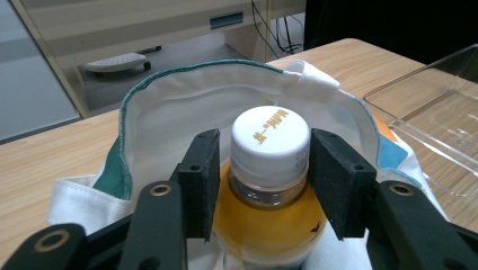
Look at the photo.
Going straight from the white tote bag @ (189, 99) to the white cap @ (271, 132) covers 8.9cm.
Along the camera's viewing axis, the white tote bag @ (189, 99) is 15.6cm out.
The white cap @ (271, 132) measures 2.5cm across.
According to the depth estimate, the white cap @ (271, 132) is 8.1cm from the camera.
